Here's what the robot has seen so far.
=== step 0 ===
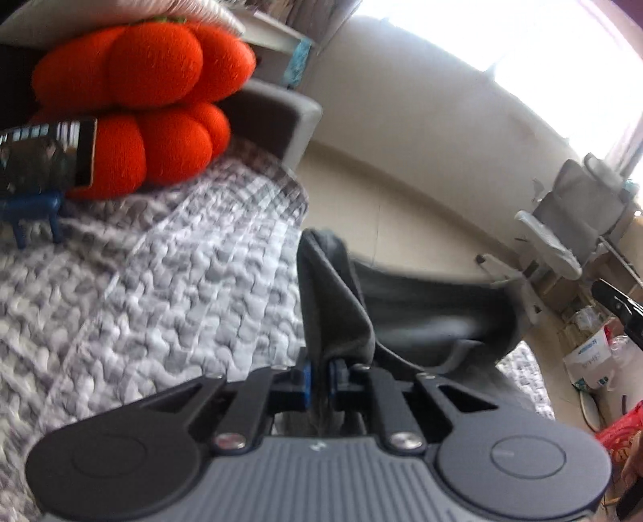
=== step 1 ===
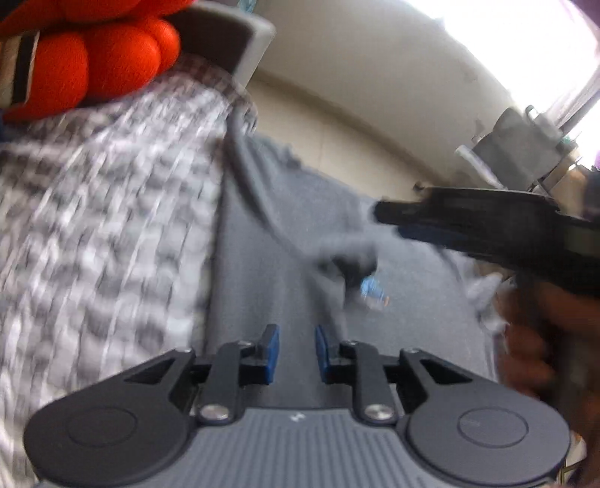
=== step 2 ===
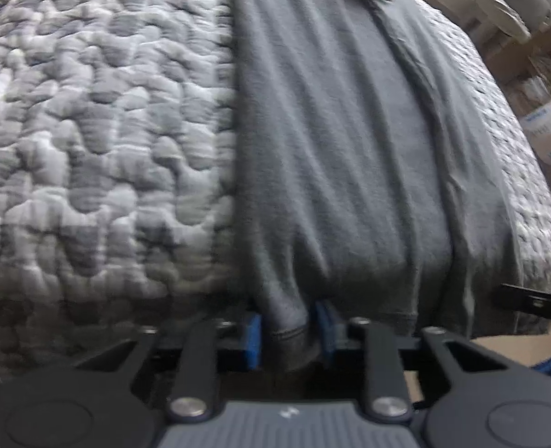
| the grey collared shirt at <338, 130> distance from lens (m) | 0.2 |
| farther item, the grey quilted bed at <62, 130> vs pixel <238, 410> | grey quilted bed at <62, 130> |
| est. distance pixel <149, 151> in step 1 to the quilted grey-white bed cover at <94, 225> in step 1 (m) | 0.1 |
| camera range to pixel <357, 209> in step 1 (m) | 0.3 |
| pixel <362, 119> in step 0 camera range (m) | 1.7 |
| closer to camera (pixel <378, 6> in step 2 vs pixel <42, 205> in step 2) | pixel <42, 205> in step 2 |
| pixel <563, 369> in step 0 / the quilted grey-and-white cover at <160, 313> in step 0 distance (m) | 1.9 |
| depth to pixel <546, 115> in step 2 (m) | 1.3 |
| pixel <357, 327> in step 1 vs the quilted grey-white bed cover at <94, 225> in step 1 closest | quilted grey-white bed cover at <94, 225> in step 1 |
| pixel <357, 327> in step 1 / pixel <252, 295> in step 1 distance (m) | 0.1 |
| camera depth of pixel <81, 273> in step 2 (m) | 0.1 |
